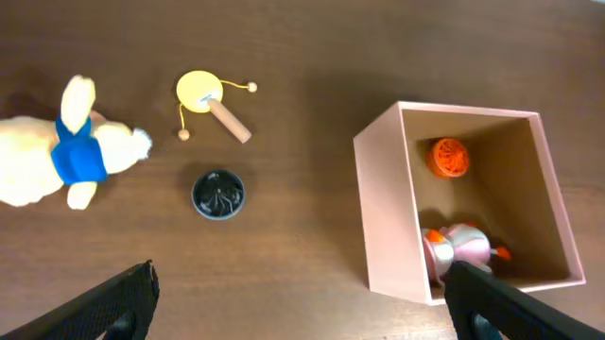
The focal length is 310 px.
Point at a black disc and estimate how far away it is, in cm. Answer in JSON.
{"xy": [217, 193], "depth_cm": 30.7}
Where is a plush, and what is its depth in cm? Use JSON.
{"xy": [57, 155], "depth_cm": 25.0}
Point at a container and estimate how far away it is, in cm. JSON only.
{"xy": [388, 217], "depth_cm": 31.5}
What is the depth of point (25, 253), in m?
0.27
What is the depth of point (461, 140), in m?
0.42
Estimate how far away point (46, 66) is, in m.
0.32
